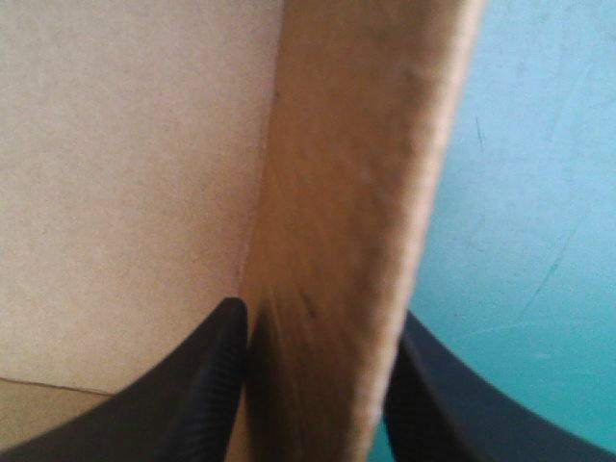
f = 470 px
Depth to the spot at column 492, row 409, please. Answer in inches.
2.9 in
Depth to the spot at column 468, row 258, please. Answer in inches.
6.4 in
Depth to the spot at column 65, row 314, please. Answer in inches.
6.7 in
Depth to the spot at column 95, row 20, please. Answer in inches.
5.6 in
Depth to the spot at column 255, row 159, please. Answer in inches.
6.1 in
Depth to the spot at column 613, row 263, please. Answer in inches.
6.4 in
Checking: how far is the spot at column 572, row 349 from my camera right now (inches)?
6.8 in
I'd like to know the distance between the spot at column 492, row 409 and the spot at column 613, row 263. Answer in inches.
4.7 in
